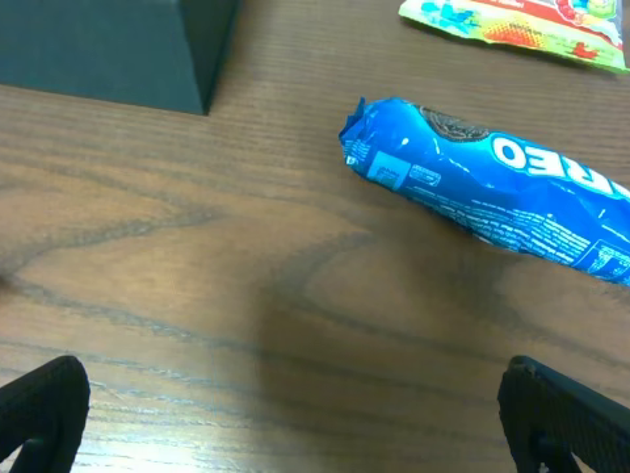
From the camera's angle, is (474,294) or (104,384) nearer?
(104,384)

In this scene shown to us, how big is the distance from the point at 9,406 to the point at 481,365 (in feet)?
0.625

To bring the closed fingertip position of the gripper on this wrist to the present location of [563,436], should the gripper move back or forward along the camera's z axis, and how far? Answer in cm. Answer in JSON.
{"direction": "back", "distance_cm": 1.7}

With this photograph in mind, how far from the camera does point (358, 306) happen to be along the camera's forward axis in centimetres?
20.9

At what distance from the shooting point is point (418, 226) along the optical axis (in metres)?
0.228

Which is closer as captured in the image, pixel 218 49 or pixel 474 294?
pixel 474 294

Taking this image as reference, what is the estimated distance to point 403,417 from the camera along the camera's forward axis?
193 millimetres

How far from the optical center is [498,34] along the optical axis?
263mm

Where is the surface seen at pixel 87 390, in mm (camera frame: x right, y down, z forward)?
(-53, 36, 96)

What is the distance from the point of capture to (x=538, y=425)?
85 mm

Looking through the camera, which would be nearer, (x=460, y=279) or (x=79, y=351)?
(x=79, y=351)

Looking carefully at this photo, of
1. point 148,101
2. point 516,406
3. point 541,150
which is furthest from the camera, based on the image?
point 148,101

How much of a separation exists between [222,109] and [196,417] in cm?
16.3

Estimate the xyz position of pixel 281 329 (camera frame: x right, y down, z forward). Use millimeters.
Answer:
(-16, 44, 201)

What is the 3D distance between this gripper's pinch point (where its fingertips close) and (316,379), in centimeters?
10.5

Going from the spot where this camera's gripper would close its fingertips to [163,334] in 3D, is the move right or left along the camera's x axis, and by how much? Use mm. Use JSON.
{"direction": "left", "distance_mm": 65}

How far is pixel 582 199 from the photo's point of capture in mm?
195

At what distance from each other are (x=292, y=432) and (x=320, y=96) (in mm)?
182

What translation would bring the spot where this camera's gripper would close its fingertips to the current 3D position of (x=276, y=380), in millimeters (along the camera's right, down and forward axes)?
(-12, 31, 98)

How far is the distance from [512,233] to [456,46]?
13.9 centimetres

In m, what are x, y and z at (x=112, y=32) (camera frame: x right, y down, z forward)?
(-0.093, -0.093, 0.188)

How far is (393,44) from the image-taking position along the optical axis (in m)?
0.273

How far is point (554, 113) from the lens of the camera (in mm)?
264

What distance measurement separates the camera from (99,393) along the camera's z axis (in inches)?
7.21

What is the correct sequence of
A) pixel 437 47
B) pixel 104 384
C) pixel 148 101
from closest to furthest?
pixel 104 384, pixel 148 101, pixel 437 47

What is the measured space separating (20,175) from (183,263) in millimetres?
103

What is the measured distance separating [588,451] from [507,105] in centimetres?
23.4
